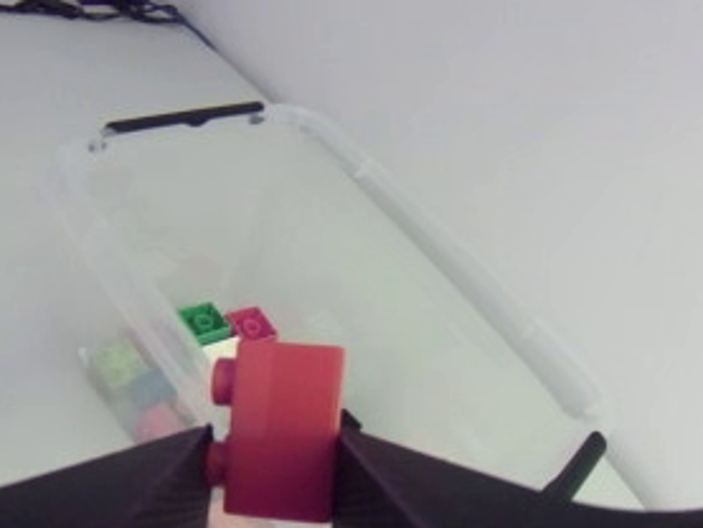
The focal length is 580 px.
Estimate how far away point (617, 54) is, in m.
0.405
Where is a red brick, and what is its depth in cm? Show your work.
Position in the image: (280, 425)
Opposite edges: (268, 517), (279, 344)
Size in the image = sqrt((279 - 268)^2 + (517 - 344)^2) = 173 px
Real size: about 3.1 cm
Distance = focal length * real size / size in the image = 580 * 3.1 / 173 = 10.4 cm
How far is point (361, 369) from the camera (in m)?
0.380
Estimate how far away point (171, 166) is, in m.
0.335
